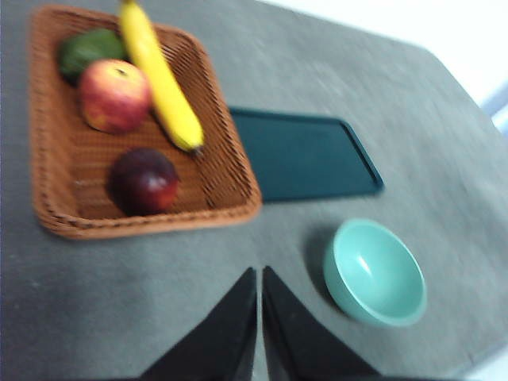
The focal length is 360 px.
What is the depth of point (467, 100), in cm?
100.2
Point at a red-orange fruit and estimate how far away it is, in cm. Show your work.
Position in the image: (113, 95)
Edges: (109, 59), (120, 133)
Size in the image = √((120 − 109)² + (133 − 59)²) = 75 px
Actual size ≈ 7.4 cm
Distance = focal length × actual size ÷ size in the image = 360 × 7.4 ÷ 75 = 35.5 cm
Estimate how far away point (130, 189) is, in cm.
32.0
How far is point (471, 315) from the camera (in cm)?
50.0
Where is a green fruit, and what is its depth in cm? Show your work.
Position in the image: (88, 49)
Edges: (58, 67), (120, 37)
Size in the image = √((120 − 58)² + (67 − 37)²) = 69 px
Actual size ≈ 7.8 cm
Distance = focal length × actual size ÷ size in the image = 360 × 7.8 ÷ 69 = 40.7 cm
